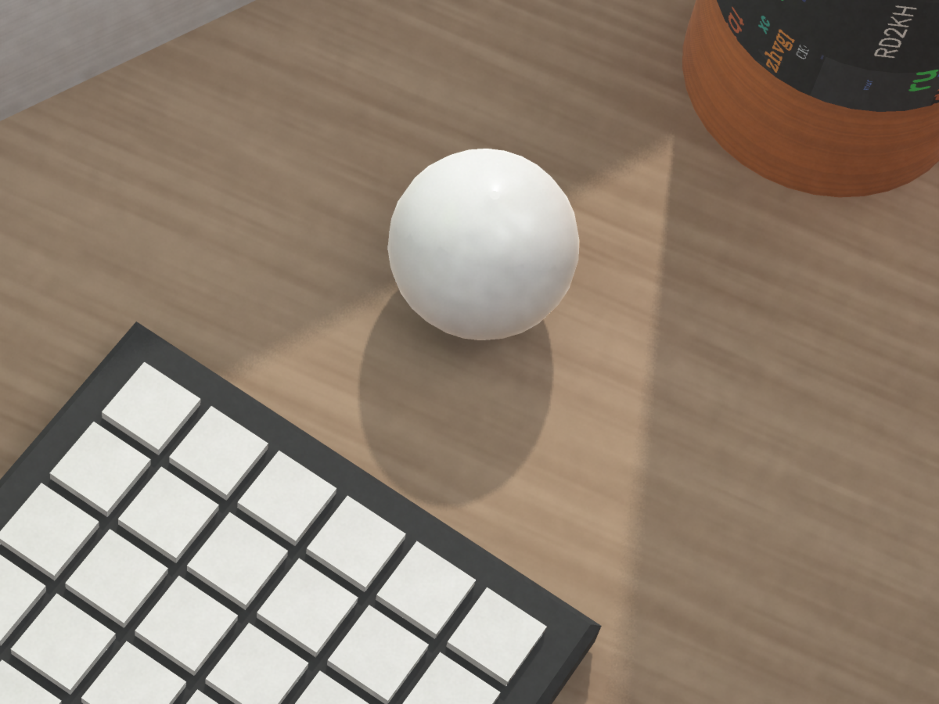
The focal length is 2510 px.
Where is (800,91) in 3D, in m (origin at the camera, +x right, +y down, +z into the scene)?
(0.080, -0.063, 0.606)

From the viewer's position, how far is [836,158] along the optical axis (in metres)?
0.625

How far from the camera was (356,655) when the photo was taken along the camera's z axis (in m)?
0.551

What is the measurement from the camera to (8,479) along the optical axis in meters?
0.565

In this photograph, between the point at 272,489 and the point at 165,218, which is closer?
the point at 272,489

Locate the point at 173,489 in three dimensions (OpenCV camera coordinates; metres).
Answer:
(-0.067, 0.031, 0.565)

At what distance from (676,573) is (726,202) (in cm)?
10.4

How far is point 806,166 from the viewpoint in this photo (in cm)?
63.0

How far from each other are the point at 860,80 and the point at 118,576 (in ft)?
0.683

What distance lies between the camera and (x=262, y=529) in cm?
56.6

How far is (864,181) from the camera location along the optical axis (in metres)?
0.635

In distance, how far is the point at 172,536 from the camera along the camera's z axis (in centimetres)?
55.9

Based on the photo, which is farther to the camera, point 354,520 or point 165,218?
point 165,218

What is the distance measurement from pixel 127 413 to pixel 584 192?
5.28 inches

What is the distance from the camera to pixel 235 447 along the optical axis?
571mm

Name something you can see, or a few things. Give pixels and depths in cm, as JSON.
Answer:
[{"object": "ball", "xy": [483, 244], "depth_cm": 57.4}]

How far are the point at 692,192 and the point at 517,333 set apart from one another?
0.072m
